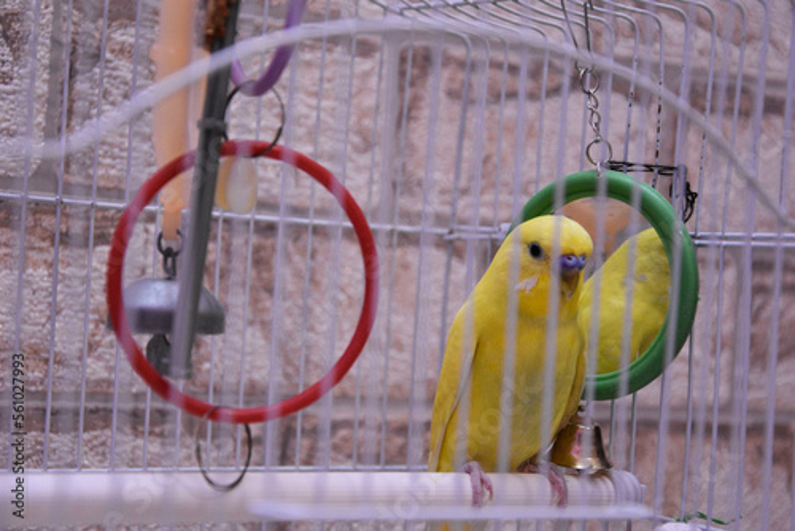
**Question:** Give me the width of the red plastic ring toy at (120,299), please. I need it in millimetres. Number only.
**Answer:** 89

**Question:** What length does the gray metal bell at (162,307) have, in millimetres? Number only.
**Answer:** 33

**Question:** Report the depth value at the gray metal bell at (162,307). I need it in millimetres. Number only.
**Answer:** 360

